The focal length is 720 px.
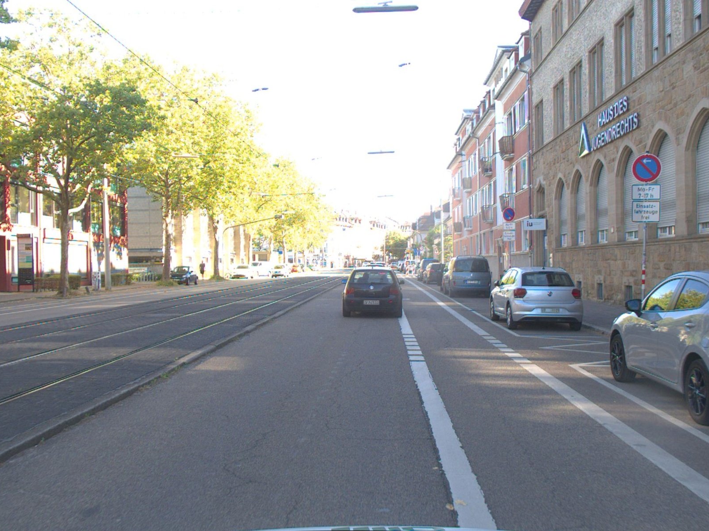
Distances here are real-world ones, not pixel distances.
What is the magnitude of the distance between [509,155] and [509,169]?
1.64 metres

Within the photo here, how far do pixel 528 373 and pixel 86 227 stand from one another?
154 feet

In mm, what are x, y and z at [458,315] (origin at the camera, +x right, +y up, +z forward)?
(3002, -1384, 20697)

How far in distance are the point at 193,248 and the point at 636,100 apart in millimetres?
64121

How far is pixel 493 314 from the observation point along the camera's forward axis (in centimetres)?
1984

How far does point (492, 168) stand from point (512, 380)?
133 ft

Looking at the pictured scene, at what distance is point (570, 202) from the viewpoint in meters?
29.0

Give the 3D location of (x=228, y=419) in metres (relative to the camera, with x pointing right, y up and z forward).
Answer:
(-1.25, -1.45, 7.10)

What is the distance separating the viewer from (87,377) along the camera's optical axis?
8.80m

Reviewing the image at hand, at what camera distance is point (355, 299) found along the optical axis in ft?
64.0

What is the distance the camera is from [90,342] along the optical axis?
13046mm

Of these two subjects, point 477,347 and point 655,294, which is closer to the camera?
point 655,294

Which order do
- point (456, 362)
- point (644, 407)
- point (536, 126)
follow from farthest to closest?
point (536, 126)
point (456, 362)
point (644, 407)

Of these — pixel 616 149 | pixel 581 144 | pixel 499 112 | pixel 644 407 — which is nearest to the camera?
pixel 644 407

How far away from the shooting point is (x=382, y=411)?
292 inches

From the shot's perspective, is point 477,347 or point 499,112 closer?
point 477,347

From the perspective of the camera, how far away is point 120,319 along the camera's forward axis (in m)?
19.0

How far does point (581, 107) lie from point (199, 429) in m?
24.4

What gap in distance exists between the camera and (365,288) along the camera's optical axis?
19.4m

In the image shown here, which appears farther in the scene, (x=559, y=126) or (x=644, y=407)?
(x=559, y=126)

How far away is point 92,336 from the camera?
1402 cm

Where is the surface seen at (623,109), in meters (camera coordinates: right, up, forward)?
(8.41, 4.64, 22.35)

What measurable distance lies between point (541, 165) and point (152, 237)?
4506cm
